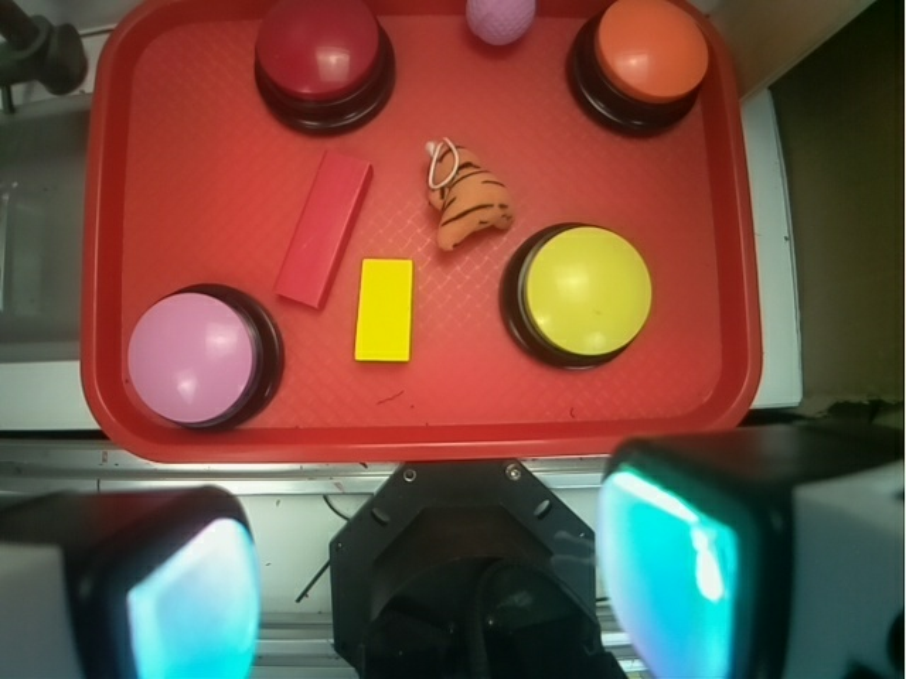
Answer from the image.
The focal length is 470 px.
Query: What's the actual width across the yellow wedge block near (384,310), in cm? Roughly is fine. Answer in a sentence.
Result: In reality, the yellow wedge block near (384,310) is 3cm wide.
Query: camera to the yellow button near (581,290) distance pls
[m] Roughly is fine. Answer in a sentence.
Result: Seen from the camera, the yellow button near (581,290) lies at a depth of 0.25m.
